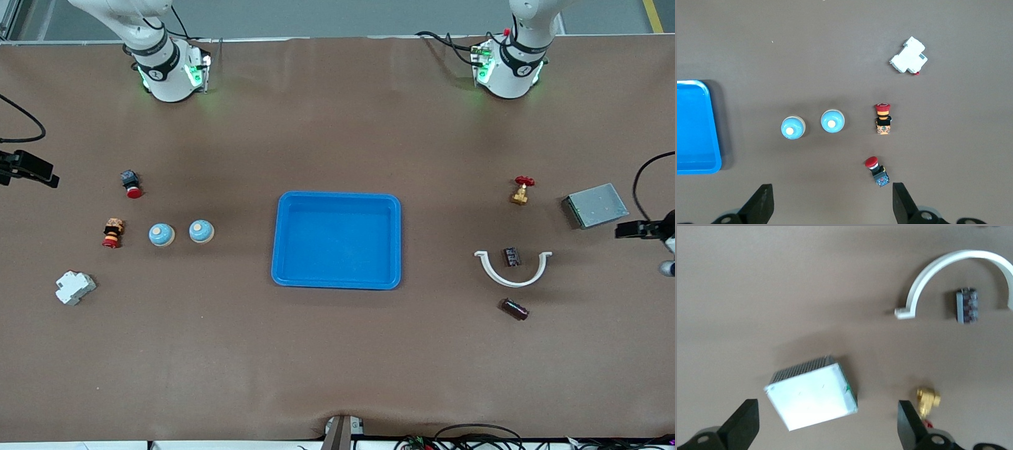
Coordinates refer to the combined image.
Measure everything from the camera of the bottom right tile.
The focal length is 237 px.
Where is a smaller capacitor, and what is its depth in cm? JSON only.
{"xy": [967, 304], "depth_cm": 34.5}
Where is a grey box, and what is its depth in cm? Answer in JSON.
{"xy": [811, 396], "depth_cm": 39.1}
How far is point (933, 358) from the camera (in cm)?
40.5
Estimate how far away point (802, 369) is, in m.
0.395
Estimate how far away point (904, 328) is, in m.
0.386
